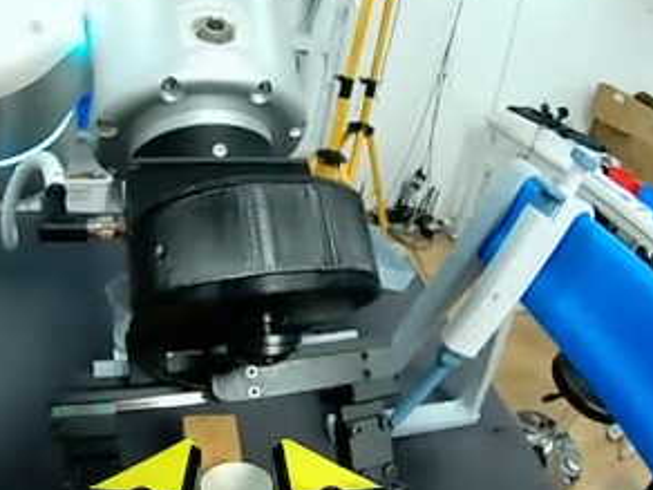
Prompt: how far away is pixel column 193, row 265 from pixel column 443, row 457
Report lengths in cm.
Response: 39.0 centimetres

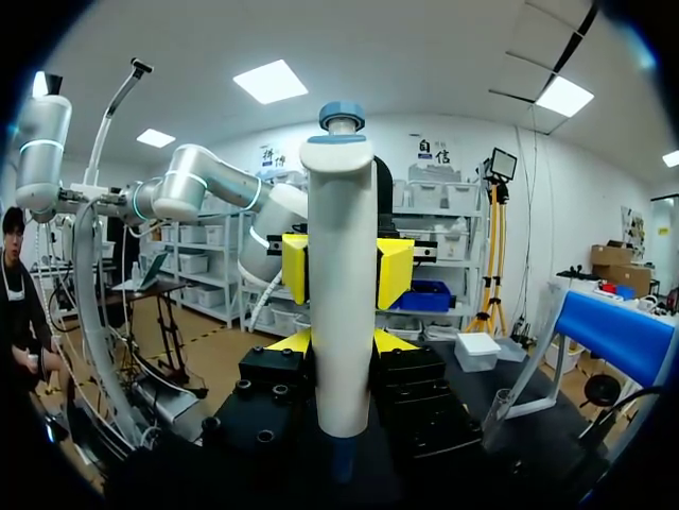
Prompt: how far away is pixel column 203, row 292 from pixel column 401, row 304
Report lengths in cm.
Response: 244.3 centimetres

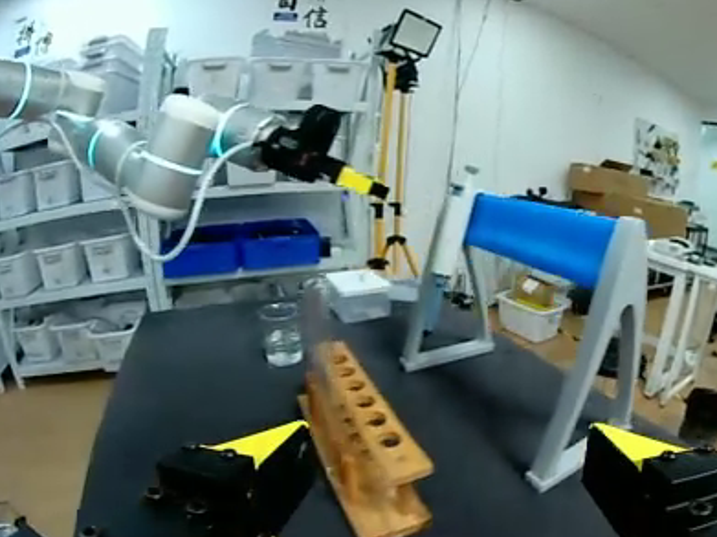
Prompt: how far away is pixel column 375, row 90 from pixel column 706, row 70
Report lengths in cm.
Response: 391.1 centimetres

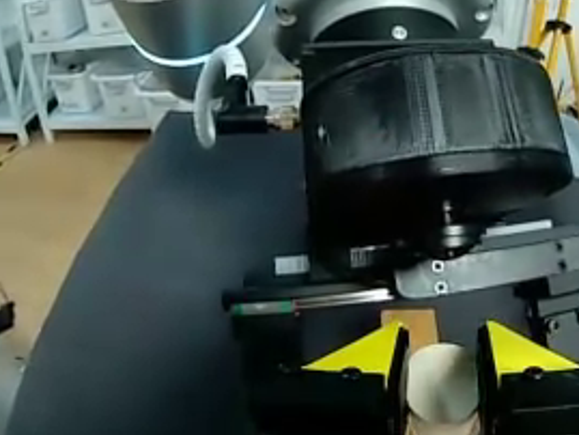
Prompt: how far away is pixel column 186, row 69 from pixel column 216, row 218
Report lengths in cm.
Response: 25.3 centimetres

